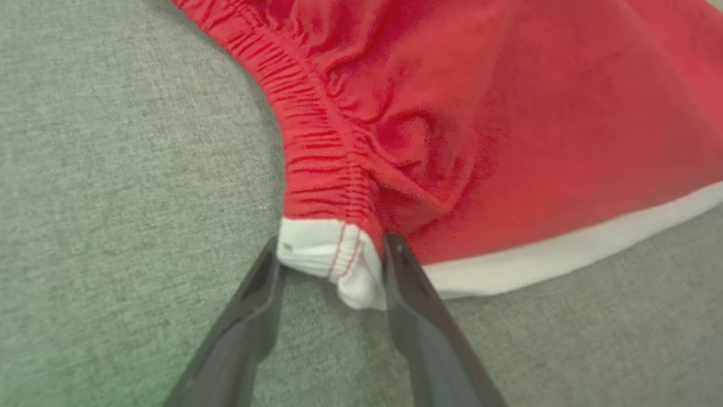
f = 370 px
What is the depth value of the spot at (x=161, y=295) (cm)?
approx. 8.6 centimetres

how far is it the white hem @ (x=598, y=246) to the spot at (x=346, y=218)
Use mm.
approx. 93 millimetres

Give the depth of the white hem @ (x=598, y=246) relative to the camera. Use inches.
approx. 5.1 inches

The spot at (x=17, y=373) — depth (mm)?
approx. 69 millimetres

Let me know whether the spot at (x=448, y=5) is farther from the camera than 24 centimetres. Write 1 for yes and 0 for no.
0

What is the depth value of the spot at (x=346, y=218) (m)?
approx. 0.097 metres

